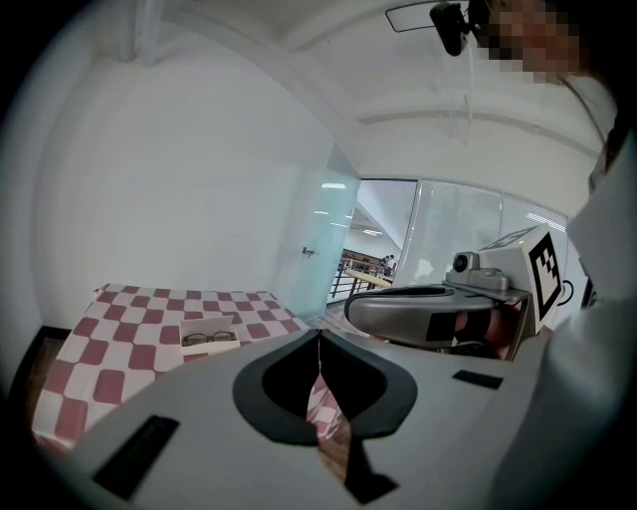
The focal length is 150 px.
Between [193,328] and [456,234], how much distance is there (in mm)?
2424

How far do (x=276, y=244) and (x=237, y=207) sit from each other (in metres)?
0.54

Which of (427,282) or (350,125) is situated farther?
(350,125)

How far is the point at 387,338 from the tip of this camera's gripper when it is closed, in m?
0.04

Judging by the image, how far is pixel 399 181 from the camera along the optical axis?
6.861 feet

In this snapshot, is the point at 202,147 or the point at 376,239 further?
the point at 376,239

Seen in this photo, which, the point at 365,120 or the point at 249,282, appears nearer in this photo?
the point at 249,282

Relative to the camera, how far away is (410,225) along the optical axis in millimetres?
1824

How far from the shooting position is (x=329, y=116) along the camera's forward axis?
1716 mm

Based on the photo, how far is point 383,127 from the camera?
2048 mm

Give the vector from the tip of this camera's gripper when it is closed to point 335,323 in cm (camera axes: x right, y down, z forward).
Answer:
(30.4, 107.3, 225.2)

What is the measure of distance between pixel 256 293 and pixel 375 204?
2678 mm

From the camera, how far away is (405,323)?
3.23 inches

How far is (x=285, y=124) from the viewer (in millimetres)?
1189

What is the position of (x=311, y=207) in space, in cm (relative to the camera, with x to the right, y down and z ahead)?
(-7.3, -57.5, 175.6)

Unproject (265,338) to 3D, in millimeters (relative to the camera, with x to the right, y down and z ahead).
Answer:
(-177, 283, 462)

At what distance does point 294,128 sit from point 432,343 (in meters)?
1.85

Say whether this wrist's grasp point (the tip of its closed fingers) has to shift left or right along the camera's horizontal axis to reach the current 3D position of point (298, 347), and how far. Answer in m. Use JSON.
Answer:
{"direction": "left", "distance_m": 0.019}

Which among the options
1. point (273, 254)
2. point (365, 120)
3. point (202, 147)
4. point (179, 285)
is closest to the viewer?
point (202, 147)

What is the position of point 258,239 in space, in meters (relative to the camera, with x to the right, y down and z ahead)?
(-0.561, -0.152, 1.376)

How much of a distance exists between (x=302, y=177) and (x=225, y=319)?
5.097 ft

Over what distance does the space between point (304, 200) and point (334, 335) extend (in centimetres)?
170.6

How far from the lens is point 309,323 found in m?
2.11

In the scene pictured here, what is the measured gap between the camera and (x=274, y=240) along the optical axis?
151.3 centimetres

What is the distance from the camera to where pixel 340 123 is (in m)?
1.93

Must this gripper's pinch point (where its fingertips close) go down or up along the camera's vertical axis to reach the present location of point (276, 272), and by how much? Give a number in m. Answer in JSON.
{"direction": "down", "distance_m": 0.135}

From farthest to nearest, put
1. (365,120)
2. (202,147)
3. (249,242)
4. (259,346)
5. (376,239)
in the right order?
(376,239) → (365,120) → (249,242) → (202,147) → (259,346)
